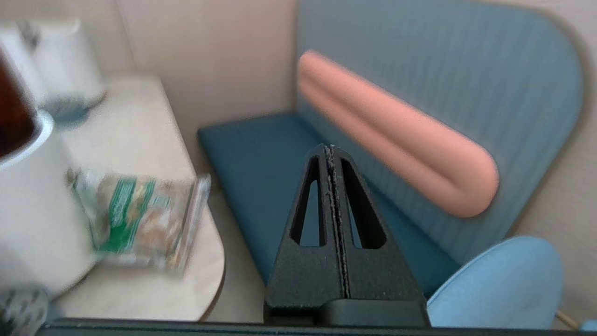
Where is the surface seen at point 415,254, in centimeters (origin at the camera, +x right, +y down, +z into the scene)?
(35.5, 25.9, 91.8)

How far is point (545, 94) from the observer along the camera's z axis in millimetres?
602

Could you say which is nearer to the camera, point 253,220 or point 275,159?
point 253,220

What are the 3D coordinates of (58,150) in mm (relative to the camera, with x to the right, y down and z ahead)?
(-335, -26, 414)

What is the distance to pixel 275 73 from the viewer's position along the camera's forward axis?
1481mm

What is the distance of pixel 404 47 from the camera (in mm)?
878

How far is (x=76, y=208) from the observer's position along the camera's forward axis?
44.3 centimetres

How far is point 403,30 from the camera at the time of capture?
34.01 inches

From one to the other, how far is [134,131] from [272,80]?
2.585 feet

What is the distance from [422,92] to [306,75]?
60.8 centimetres

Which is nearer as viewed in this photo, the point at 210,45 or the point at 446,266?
the point at 446,266

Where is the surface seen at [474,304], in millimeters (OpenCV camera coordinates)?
(246, 189, 419)

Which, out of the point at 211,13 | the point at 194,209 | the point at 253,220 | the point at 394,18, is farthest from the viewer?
the point at 211,13

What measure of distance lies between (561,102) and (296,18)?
1.100m

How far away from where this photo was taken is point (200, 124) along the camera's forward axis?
1458 millimetres

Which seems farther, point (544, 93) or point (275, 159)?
point (275, 159)

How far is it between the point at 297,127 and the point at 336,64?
40.0 cm

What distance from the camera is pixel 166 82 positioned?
129.7cm

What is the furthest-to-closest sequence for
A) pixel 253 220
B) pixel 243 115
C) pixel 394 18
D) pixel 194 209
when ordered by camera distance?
1. pixel 243 115
2. pixel 253 220
3. pixel 394 18
4. pixel 194 209

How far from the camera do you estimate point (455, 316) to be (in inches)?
15.82

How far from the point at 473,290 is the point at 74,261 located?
0.593 metres

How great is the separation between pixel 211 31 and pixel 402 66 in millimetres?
818

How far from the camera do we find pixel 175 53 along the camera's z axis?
1248mm
